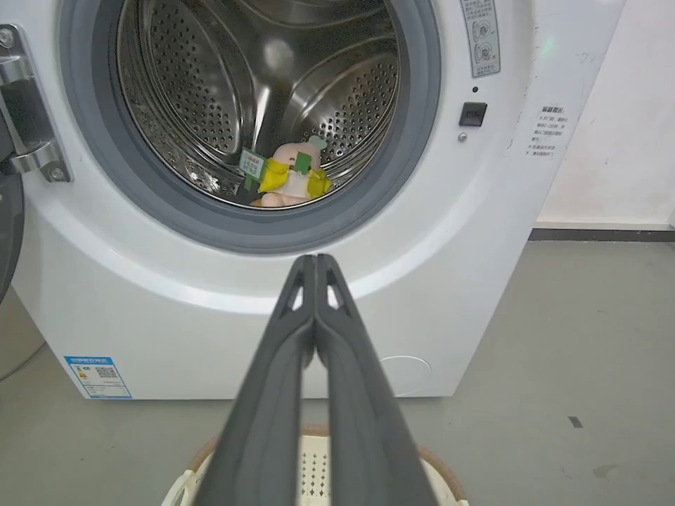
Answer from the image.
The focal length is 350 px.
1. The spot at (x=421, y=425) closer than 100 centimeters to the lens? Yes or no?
Yes.
